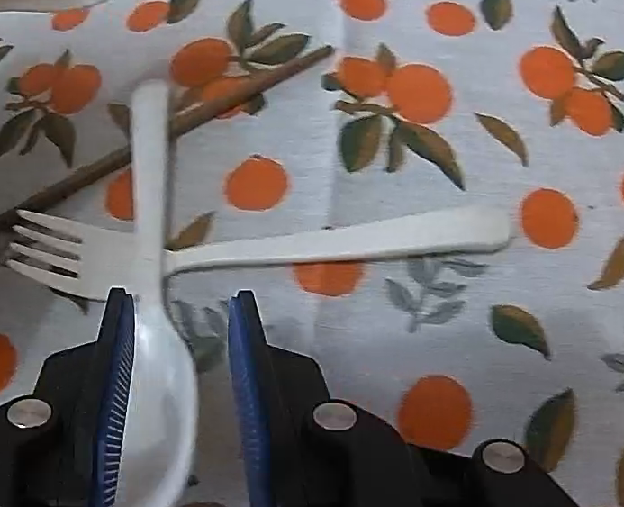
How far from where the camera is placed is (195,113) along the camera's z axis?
19.2 cm

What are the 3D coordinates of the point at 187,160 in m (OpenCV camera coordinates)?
(-0.042, -0.032, 0.184)

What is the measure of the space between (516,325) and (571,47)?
0.389ft

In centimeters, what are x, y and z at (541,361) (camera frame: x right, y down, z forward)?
(6.6, 3.2, 14.7)

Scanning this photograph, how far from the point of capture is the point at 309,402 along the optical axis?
0.304ft

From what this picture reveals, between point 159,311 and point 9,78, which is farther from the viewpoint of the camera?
point 9,78

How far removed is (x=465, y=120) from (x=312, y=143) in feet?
0.179

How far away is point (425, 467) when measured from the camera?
3.26 inches

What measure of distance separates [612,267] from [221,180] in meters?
0.131

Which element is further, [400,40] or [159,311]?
[400,40]

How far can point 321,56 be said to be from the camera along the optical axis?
0.200 meters

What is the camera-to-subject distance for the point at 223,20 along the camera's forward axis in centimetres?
21.6

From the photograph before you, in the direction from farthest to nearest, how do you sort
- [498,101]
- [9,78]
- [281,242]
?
[9,78], [498,101], [281,242]

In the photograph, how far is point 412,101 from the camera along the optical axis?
0.189 meters

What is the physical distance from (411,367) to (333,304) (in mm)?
29

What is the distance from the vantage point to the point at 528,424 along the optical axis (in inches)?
5.51

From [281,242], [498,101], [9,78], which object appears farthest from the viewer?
[9,78]

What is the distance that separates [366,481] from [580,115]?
6.38 inches

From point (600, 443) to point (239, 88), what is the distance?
17.0cm

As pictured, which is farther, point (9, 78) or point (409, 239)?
point (9, 78)

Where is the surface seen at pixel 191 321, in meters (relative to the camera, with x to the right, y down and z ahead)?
(-0.034, 0.020, 0.159)

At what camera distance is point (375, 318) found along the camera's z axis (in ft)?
0.514

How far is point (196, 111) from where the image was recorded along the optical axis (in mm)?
193
